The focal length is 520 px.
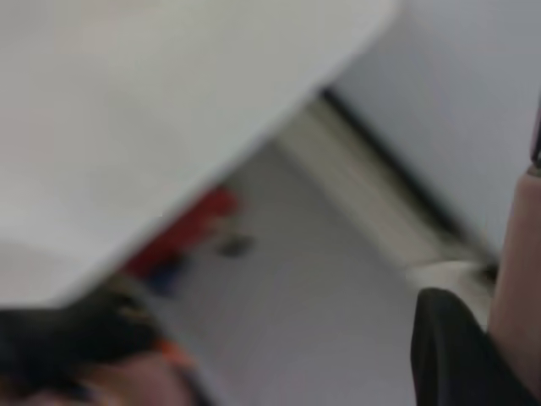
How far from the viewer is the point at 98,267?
65.3 centimetres

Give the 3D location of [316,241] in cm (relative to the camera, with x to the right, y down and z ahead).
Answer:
(11.8, 9.5, 151.1)

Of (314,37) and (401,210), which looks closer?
(314,37)

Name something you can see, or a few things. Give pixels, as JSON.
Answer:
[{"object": "pink spoon", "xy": [520, 262]}]

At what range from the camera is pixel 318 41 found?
62.2cm

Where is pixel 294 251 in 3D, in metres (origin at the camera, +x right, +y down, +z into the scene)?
(0.054, 0.125, 1.521)

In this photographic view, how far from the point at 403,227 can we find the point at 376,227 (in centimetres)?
8.0

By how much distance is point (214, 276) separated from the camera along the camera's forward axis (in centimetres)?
156.7

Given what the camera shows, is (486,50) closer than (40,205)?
No

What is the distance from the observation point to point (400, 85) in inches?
37.40

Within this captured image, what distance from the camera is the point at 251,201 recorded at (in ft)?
5.169

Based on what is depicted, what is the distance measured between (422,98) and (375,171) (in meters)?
0.289

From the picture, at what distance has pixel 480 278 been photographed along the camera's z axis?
43.74 inches

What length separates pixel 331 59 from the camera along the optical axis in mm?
689

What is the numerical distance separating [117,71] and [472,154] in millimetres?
708

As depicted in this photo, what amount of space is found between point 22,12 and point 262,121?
389mm

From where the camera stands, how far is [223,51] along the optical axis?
495 millimetres

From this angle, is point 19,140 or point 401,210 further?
point 401,210
